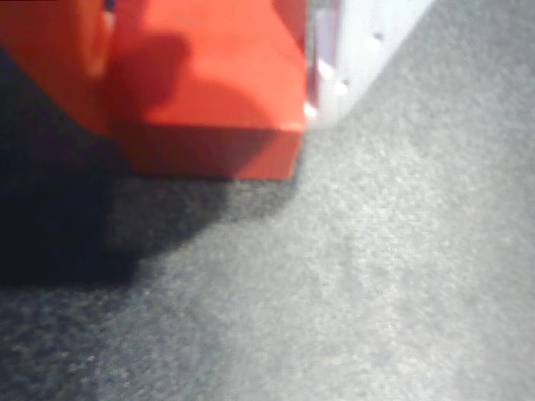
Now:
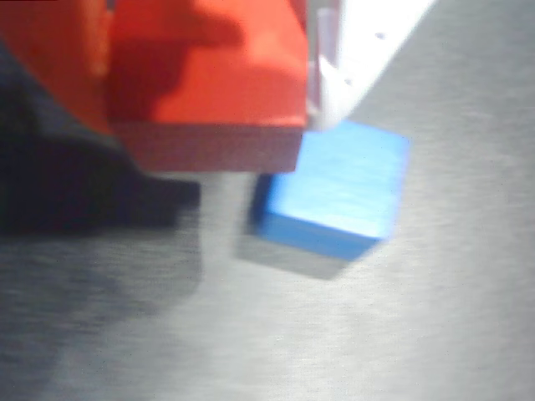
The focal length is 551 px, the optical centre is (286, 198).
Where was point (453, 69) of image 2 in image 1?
out of view
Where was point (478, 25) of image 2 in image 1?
out of view
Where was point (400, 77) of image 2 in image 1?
out of view
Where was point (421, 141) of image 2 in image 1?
out of view
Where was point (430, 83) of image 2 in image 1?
out of view
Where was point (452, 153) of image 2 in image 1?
out of view
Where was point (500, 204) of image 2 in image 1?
out of view
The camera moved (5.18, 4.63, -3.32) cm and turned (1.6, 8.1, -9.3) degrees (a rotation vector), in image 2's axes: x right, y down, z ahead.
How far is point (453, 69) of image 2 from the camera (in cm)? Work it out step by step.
In image 1: out of view, so can't triangulate
Depth by eye: about 17.5 cm
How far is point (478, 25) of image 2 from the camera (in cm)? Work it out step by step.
In image 1: out of view, so can't triangulate
Depth by eye: about 18.3 cm
